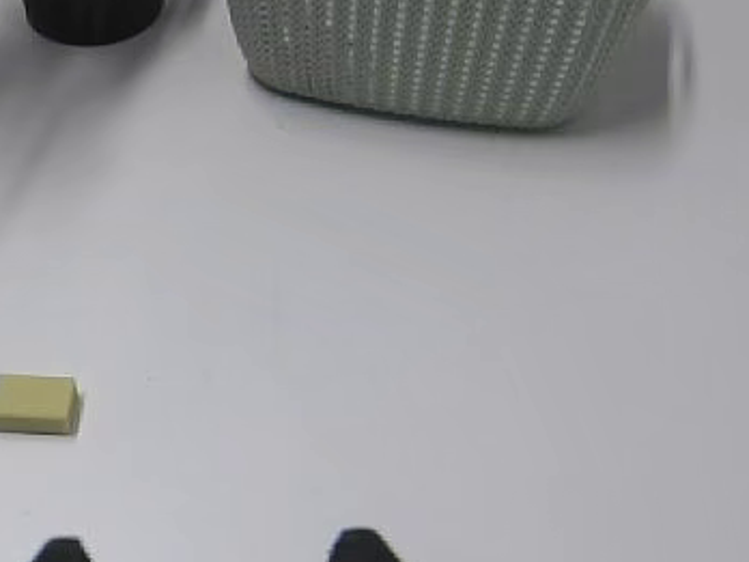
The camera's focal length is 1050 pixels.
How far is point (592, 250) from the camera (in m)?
0.454
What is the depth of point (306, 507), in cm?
38.1
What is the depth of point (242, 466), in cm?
39.2
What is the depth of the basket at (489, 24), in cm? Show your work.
Real size ≈ 17.4 cm
Edge pixels: (235, 25), (629, 25)
Size in the image = 629 - 235 = 394 px
Distance = focal length × real size / size in the image = 1050 × 17.4 / 394 = 46.4 cm
